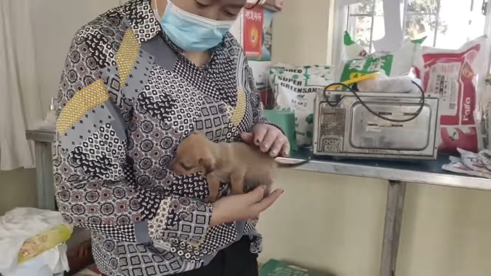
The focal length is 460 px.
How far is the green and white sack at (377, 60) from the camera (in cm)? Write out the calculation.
Edges: (345, 56), (422, 61)
Physical size ≈ 21.8 cm
Size in pixels = √((422 − 345)² + (61 − 56)²) = 77 px
Distance = focal length × physical size ÷ size in pixels = 460 × 21.8 ÷ 77 = 130.2 cm
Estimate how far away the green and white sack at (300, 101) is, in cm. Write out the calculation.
Edges: (302, 65), (302, 146)
Physical size ≈ 24.2 cm
Size in pixels = 146 − 65 = 81 px
Distance = focal length × physical size ÷ size in pixels = 460 × 24.2 ÷ 81 = 137.4 cm
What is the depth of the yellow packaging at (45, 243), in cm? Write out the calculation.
Edges: (17, 254), (73, 228)
Physical size ≈ 17.3 cm
Size in pixels = √((73 − 17)² + (254 − 228)²) = 62 px
Distance = focal length × physical size ÷ size in pixels = 460 × 17.3 ÷ 62 = 128.4 cm
